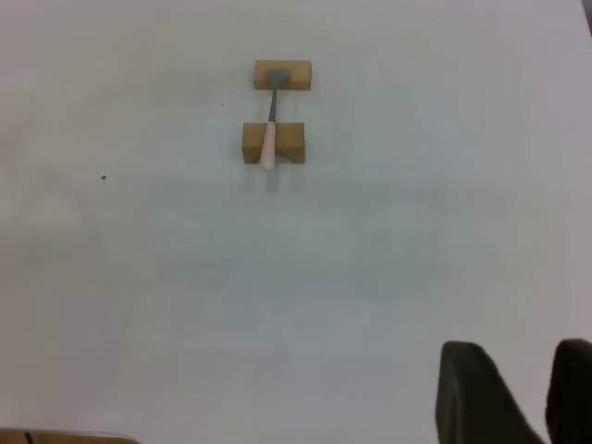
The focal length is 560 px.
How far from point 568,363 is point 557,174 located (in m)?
0.481

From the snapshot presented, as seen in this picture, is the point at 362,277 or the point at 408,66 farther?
the point at 408,66

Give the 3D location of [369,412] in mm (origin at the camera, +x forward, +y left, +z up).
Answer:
(446, -61, -146)

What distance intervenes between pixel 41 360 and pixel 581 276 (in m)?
0.468

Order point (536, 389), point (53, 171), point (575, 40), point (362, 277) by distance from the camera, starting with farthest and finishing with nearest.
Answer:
point (575, 40) > point (53, 171) > point (362, 277) > point (536, 389)

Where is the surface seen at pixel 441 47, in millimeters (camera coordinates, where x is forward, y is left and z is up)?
(638, -169, 202)

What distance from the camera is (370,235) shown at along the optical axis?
0.523 meters

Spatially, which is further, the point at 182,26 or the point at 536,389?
the point at 182,26

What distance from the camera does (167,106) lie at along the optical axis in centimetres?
60.8

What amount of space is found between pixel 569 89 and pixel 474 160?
144 millimetres

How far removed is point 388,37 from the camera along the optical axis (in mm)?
649

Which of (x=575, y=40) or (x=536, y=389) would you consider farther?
(x=575, y=40)

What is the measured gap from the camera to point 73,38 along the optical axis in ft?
2.177

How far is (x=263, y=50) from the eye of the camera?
64.5 cm

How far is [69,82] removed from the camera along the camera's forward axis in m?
0.629

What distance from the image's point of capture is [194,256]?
518 millimetres

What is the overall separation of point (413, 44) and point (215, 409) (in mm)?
447

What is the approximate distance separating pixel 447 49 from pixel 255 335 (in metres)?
0.389

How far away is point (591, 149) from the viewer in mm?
563

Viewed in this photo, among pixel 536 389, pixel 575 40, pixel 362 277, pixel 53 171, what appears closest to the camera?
pixel 536 389

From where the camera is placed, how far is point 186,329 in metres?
0.484

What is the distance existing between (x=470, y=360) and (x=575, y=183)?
497 mm

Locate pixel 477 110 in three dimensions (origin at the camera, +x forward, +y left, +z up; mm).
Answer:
(591, -194, 122)
